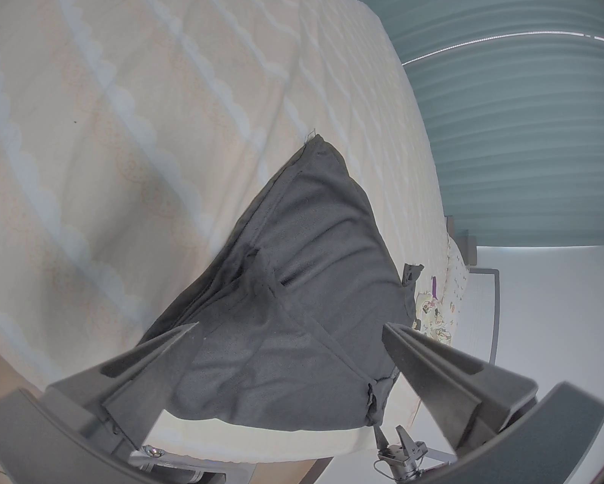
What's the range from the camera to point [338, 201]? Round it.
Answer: 23 centimeters
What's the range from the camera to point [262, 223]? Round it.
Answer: 16 centimeters
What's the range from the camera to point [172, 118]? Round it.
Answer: 11 centimeters
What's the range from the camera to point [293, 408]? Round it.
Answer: 19 centimeters
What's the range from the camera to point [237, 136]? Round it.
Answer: 15 centimeters
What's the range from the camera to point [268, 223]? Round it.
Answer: 17 centimeters
